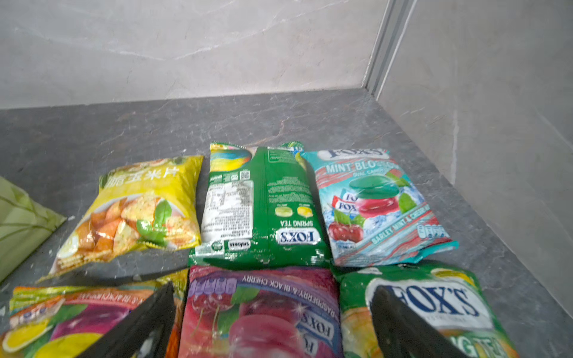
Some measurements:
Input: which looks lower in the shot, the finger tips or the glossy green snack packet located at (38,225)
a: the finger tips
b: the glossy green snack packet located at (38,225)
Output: a
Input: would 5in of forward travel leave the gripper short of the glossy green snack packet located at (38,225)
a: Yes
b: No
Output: b
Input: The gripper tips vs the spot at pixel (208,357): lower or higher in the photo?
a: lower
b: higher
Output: b
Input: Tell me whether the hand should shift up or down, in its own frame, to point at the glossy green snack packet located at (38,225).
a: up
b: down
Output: b
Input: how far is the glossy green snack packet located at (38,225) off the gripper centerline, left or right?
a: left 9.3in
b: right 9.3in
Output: a
